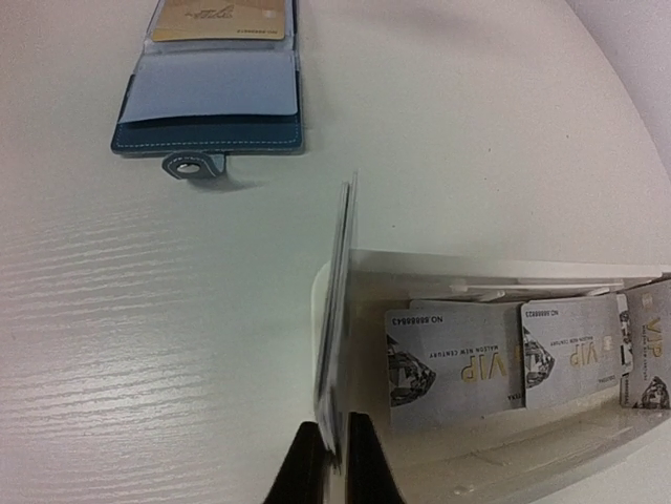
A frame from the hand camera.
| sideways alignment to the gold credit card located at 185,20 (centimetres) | left 9.0 |
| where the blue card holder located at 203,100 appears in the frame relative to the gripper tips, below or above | above |
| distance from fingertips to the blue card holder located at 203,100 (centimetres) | 16.9 |
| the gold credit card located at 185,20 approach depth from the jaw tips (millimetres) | 177 |
